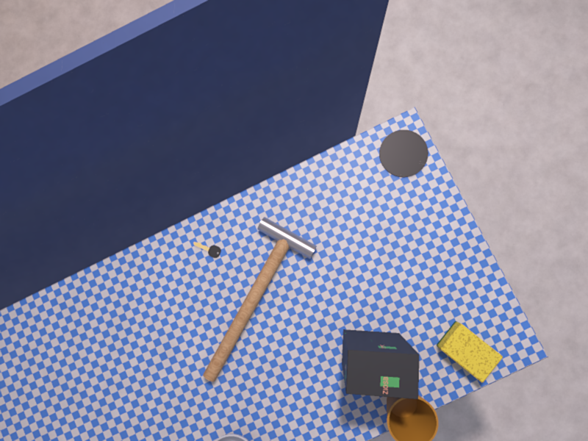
<question>Estimate the distance from the camera to the hammer seen at 257,289. A rough figure will do. Answer in a sentence.</question>
<answer>The hammer seen at 257,289 has a depth from the camera of 30 inches.</answer>
<question>Report the point-to-point distance between the box seen at 379,364 and the key seen at 210,250. A rough figure will do. Answer in a sentence.</question>
<answer>The 3D distance between the box seen at 379,364 and the key seen at 210,250 comes to 15 inches.</answer>
<question>So how far away from us is the cup seen at 411,419 in this picture? A rough figure will do. Answer in a sentence.</question>
<answer>Relative to the camera, the cup seen at 411,419 sits at a depth of 29 inches.</answer>
<question>Which of the box seen at 379,364 and the key seen at 210,250 is at the front, depth-wise? Answer in a sentence.</question>
<answer>Depth-wise, of the box seen at 379,364 and the key seen at 210,250, the nearer is the box.</answer>
<question>How much distance lies between the hammer seen at 257,289 and the cup seen at 411,419, point to point? A rough figure will do. Answer in a sentence.</question>
<answer>The cup seen at 411,419 lies at a distance from the hammer seen at 257,289 of about 14 inches.</answer>
